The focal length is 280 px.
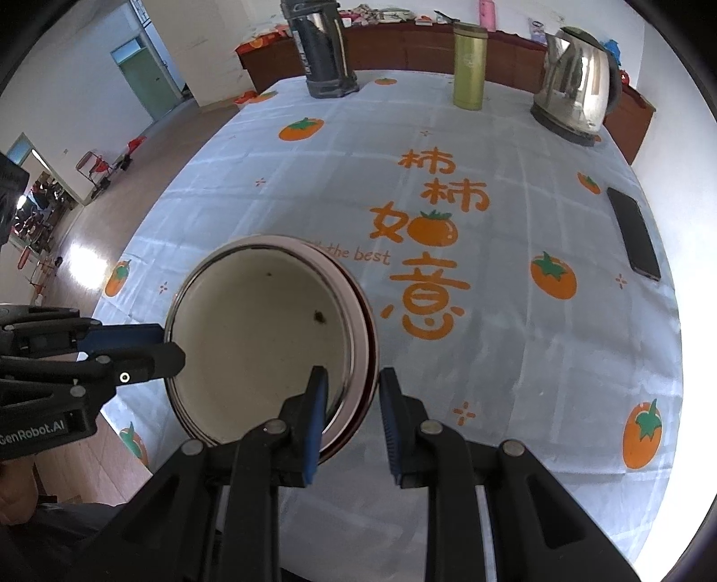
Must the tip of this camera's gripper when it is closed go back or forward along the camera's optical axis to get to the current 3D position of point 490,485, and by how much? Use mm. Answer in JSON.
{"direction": "back", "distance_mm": 65}

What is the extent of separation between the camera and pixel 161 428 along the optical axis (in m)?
0.248

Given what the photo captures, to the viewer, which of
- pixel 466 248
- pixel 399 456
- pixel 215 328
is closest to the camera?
pixel 399 456

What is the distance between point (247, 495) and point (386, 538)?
20.4 cm

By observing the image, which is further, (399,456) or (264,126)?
(264,126)

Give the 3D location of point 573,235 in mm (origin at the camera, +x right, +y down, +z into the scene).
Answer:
(280, -89, 253)

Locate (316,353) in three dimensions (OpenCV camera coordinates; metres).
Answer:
(-0.020, 0.027, 0.156)

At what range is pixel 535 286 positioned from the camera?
9.42 inches

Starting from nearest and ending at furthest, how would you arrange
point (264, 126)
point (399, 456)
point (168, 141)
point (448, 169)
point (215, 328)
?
point (399, 456), point (215, 328), point (448, 169), point (264, 126), point (168, 141)

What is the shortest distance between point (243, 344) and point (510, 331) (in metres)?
0.227

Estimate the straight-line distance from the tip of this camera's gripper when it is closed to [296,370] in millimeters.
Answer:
45

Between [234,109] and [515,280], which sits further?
[234,109]

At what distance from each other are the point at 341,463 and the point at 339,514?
50mm

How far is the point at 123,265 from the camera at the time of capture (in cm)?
39.5

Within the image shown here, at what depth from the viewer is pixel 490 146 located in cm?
33.8

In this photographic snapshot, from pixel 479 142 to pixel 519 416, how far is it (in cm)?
39.4

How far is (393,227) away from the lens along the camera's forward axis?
29.8 centimetres

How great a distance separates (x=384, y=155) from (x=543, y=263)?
265 mm

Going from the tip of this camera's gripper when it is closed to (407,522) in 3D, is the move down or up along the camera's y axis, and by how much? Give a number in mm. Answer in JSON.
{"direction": "down", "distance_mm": 148}

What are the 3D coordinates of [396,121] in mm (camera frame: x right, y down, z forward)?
(81, -323, 397)

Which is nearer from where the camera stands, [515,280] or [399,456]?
[399,456]

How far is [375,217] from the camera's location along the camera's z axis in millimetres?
309

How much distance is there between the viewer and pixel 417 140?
1.195 feet

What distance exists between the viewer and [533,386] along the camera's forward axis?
0.202 m

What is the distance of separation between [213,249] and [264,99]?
55.2 cm

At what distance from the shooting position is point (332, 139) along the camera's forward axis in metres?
0.400

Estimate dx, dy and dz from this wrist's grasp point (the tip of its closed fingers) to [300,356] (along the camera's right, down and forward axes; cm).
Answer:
(-3.1, -0.7, 3.0)
